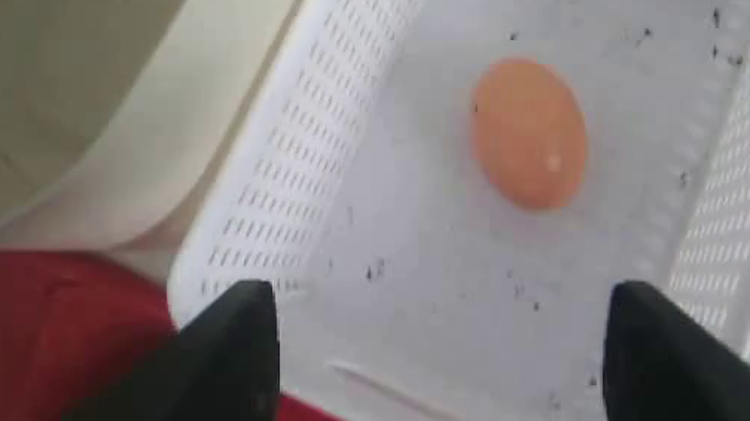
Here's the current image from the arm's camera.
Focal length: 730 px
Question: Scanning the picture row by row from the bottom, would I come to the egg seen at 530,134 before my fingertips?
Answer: no

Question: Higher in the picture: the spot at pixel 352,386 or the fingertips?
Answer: the fingertips

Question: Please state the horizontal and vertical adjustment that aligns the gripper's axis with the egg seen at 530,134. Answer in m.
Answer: 0.038 to the right and 0.028 down

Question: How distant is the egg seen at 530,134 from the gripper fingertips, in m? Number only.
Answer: 0.168

